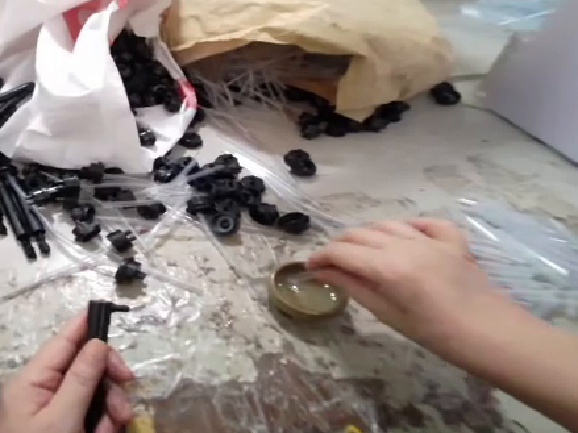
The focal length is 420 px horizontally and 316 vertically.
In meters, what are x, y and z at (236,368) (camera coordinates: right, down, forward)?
(-0.046, 0.155, 0.383)

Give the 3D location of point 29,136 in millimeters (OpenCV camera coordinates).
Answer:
(-308, -121, 449)

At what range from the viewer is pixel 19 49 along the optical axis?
19.01 inches

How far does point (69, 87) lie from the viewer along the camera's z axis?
0.384m

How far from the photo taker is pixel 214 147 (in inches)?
25.12

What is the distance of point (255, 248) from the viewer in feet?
1.624

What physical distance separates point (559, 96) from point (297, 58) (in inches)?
15.70

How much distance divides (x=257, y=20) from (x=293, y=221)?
16.67 inches

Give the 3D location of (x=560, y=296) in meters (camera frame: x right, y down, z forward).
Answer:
(0.233, 0.087, 0.570)

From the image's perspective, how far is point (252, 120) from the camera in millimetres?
725

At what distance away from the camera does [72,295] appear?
0.383m

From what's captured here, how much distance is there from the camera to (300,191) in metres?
0.602

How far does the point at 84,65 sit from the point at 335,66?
0.566 meters

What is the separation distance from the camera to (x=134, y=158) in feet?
1.541

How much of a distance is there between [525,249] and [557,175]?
0.905 ft

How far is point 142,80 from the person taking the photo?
0.633 meters

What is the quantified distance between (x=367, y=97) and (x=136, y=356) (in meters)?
0.560
